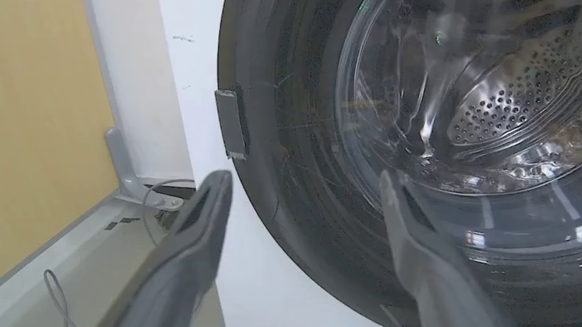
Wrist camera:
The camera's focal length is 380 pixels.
Prompt: So how far away from us is the point at (68,267) in this picture? No need to be exact. Tell me briefly.
Response: The camera is separated from the point at (68,267) by 92 cm.

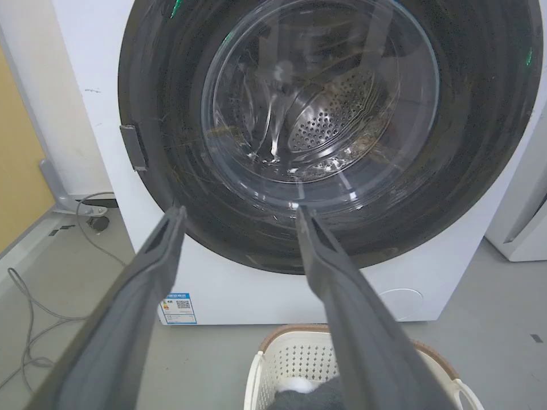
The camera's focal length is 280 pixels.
Prompt: So how far away from us is the point at (205,277) in this picture? No need to be exact. Tell me briefly.
Response: The camera is separated from the point at (205,277) by 52 cm.

